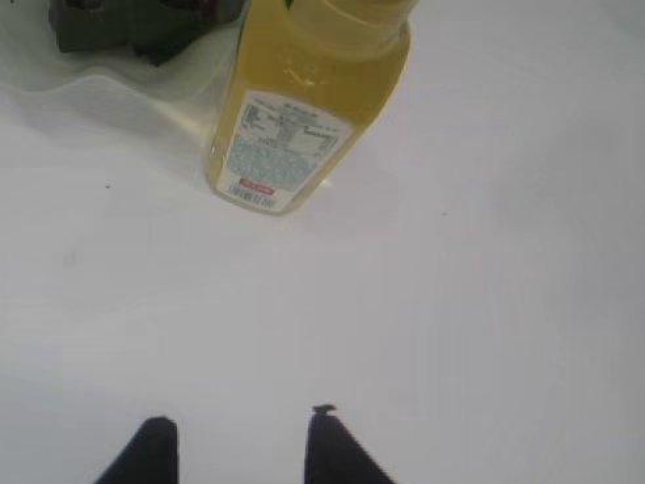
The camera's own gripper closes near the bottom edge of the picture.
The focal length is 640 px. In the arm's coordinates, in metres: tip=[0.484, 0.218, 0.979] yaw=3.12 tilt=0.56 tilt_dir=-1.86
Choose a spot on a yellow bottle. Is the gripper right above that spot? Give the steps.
Yellow bottle: pixel (319, 62)
Where the gripper would land: (168, 424)
Error right in the picture ≈ 0.038 m
Error up in the picture ≈ 0.125 m
Picture right, in the arm's axes = (cos(yaw), sin(yaw)) = (cos(3.12), sin(3.12)) = (-1.000, 0.022)
Picture up, in the arm's axes = (-sin(yaw), cos(yaw)) = (-0.022, -1.000)
Move = error right × picture right + error up × picture up = 0.038 × (-1.000, 0.022) + 0.125 × (-0.022, -1.000) = (-0.041, -0.124) m
Target = tip + move = (0.484, 0.218) + (-0.041, -0.124) = (0.443, 0.094) m
Length of the move = √((-0.041)² + (-0.124)²) = 0.131 m
Lined up (within 0.02 m)? 0.131 ≥ 0.02, so no
